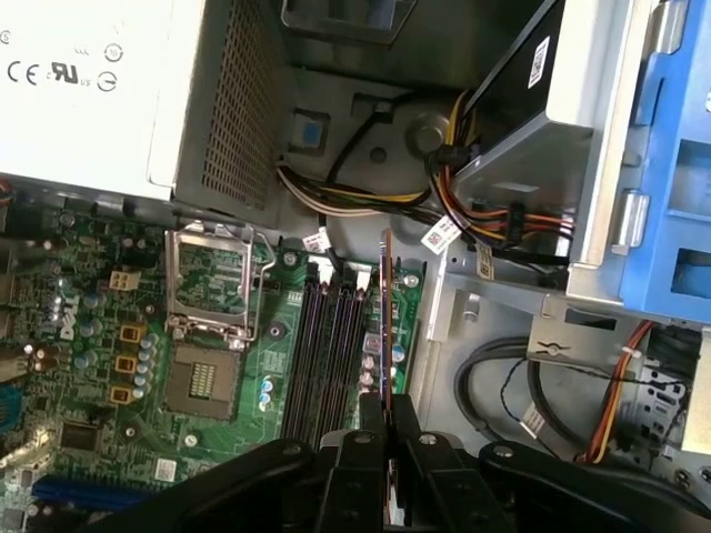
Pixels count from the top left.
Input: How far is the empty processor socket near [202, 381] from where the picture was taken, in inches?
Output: 10.2 in
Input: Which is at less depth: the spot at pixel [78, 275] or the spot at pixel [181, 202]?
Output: the spot at pixel [181, 202]
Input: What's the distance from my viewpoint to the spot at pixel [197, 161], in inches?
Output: 4.9 in
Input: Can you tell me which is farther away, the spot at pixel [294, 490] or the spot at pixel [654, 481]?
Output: the spot at pixel [654, 481]
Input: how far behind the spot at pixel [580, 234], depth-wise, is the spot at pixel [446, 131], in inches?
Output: 6.1 in
